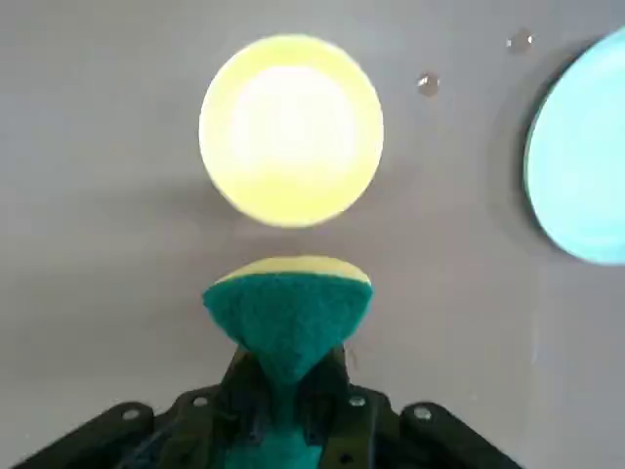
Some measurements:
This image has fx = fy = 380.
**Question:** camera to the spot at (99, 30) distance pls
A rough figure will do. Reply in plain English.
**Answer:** It's about 26 cm away.

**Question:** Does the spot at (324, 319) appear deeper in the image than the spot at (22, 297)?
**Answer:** No.

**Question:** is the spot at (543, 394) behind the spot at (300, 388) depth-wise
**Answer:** Yes.

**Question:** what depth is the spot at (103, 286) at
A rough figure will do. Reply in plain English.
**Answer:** That's 31 cm.

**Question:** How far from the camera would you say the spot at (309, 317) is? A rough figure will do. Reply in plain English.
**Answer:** 12 cm, roughly.

